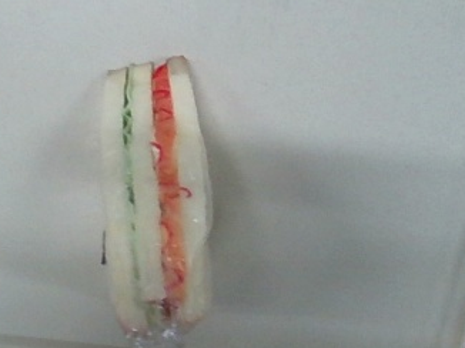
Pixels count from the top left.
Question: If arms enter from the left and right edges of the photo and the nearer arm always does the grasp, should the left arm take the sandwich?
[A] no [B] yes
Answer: [B] yes

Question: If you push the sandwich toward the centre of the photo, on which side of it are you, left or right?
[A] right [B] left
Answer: [B] left

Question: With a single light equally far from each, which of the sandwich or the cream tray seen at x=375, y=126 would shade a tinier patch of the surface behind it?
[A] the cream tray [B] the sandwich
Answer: [B] the sandwich

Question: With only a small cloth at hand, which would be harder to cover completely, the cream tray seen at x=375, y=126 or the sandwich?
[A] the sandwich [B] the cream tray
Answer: [B] the cream tray

